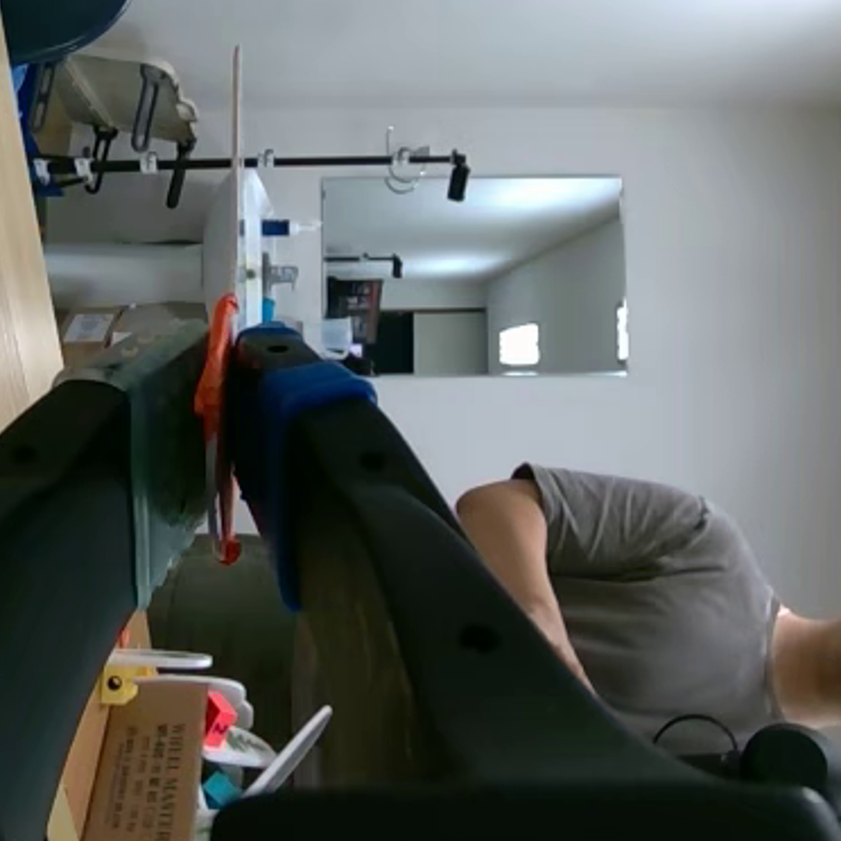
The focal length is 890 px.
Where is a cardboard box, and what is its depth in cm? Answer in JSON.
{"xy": [145, 790], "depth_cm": 67.4}
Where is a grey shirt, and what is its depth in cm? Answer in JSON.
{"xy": [668, 602], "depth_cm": 94.5}
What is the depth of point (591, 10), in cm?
199.7
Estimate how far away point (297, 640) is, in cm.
109.9
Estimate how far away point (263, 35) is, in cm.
211.4
